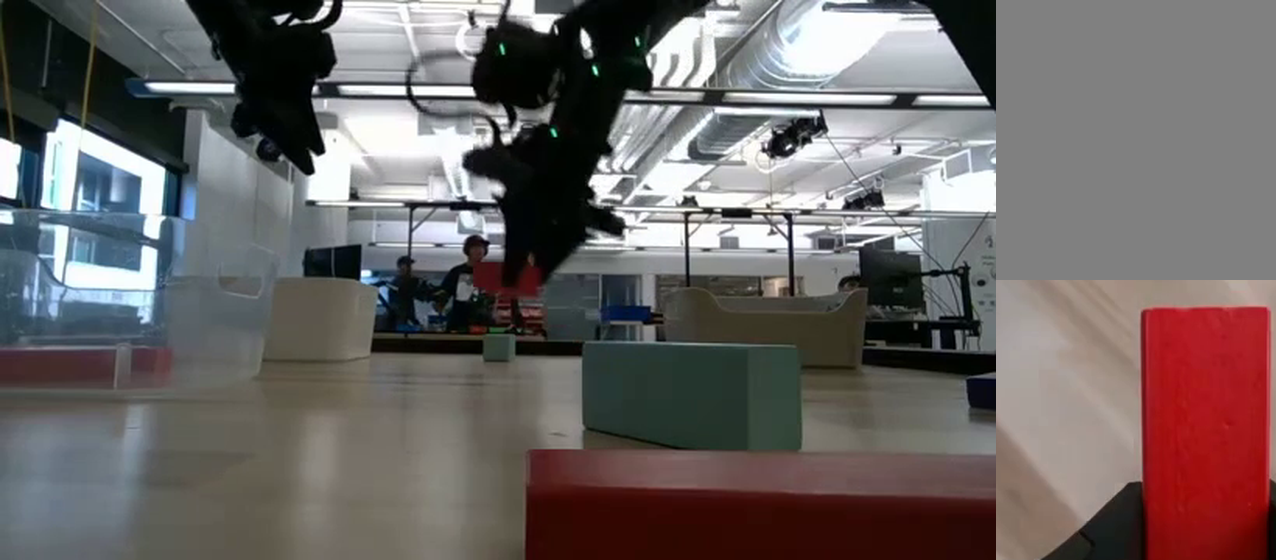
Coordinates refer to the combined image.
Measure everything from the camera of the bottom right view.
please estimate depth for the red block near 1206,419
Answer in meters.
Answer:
0.088 meters
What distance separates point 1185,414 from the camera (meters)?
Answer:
0.088 meters
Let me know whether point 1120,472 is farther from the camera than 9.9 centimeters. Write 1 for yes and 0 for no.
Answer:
1
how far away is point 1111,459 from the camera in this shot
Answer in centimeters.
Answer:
19.6 centimeters
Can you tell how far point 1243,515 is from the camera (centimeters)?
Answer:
8.6 centimeters
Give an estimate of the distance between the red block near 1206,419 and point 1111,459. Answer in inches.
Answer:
4.5 inches
